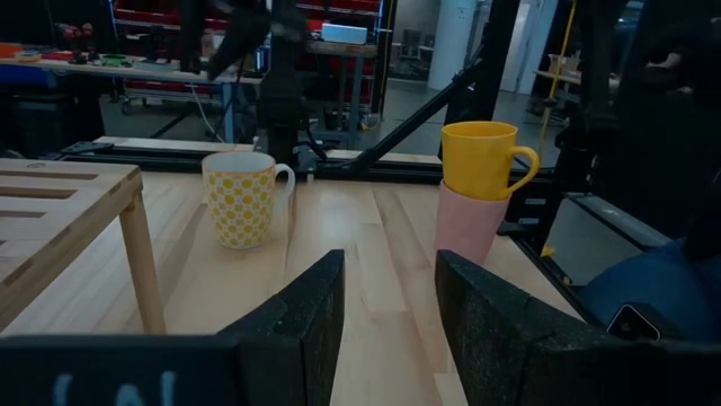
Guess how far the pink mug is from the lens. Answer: approx. 451 mm
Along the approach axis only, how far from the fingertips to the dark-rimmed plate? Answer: can't see any dark-rimmed plate
